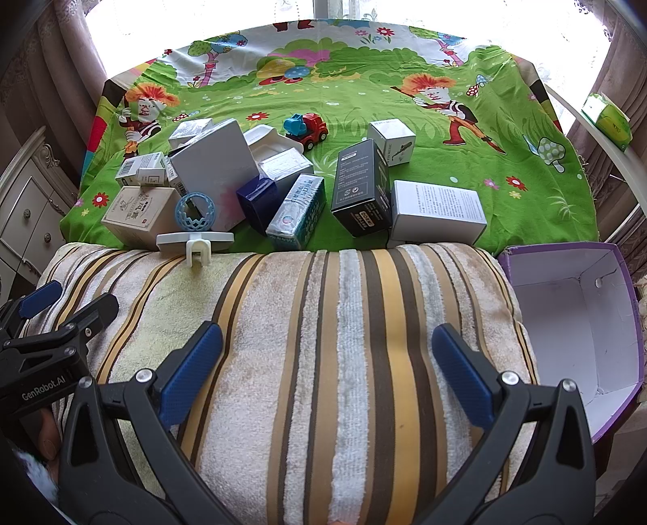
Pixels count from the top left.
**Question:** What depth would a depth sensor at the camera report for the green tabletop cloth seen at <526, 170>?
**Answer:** 0.271 meters

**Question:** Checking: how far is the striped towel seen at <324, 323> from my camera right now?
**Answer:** 0.104 meters

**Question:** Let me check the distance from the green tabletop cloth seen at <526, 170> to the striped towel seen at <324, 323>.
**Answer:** 0.377 meters

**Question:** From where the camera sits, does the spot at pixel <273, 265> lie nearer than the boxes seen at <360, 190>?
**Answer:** yes

